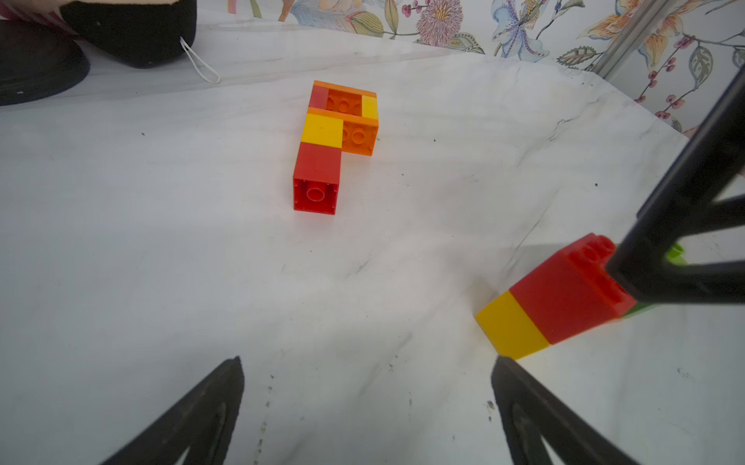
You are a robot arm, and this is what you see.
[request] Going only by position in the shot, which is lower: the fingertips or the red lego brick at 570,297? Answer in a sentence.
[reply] The fingertips are lower in the shot.
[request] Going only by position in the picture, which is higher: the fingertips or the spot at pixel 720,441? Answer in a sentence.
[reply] The fingertips are higher in the picture.
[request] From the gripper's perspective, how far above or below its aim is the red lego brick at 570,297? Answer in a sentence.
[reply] Aligning the fingers with the red lego brick at 570,297, as seen in the wrist camera, takes a vertical move of 0.3 inches up.
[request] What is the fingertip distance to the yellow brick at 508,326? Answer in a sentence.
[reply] The separation between the fingertips and the yellow brick at 508,326 measures 3.9 inches.
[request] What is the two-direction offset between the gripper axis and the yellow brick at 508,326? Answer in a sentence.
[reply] Move the gripper 3.2 inches to the right and 1.2 inches down.
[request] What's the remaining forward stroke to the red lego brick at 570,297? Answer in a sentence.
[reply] The forward offset of the red lego brick at 570,297 from the gripper's fingertips along the approach axis is 1.2 inches.
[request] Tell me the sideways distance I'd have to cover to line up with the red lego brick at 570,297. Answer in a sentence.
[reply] For the fingers to line up with the red lego brick at 570,297, the hand should shift 3.6 inches to the right.
